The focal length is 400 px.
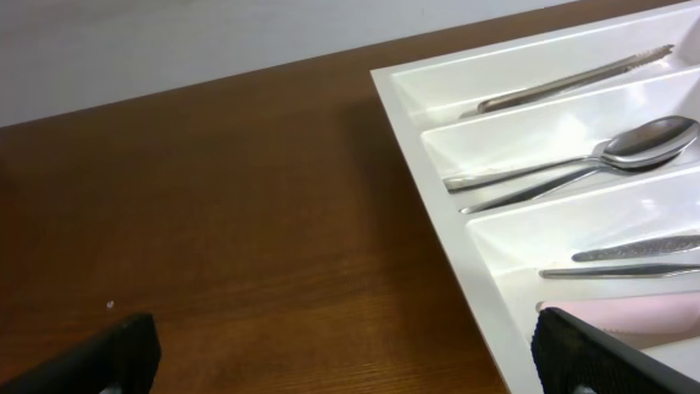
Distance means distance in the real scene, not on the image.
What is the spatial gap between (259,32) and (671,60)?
49.6 cm

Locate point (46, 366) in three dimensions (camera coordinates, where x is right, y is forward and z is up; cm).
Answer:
(-5.1, 6.7, -2.9)

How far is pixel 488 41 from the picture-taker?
0.527m

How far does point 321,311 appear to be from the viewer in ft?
0.890

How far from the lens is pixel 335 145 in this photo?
412mm

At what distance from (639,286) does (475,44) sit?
0.382 meters

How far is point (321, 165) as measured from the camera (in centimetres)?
39.2

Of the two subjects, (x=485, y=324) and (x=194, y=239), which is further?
(x=194, y=239)

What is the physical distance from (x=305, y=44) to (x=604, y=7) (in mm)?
418

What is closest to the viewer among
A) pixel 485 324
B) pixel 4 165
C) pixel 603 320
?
pixel 485 324

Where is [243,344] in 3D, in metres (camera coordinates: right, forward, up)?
(-0.070, 0.264, -0.097)

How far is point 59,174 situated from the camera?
1.545ft

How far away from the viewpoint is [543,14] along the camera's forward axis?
1.827 feet

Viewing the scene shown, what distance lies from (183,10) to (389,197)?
1.343ft

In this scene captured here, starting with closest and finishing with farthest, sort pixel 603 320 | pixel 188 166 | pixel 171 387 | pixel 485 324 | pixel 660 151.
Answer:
1. pixel 485 324
2. pixel 603 320
3. pixel 171 387
4. pixel 660 151
5. pixel 188 166

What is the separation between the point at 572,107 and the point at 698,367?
0.725 feet

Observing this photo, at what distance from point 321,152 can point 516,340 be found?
0.270 metres

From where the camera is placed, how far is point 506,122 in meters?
0.326

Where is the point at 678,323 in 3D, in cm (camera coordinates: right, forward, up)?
(18.2, 22.1, -7.0)

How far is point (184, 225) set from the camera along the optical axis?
1.191ft

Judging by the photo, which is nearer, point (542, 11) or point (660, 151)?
point (660, 151)

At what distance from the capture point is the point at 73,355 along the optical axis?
70 millimetres

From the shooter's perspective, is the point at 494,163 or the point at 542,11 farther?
the point at 542,11
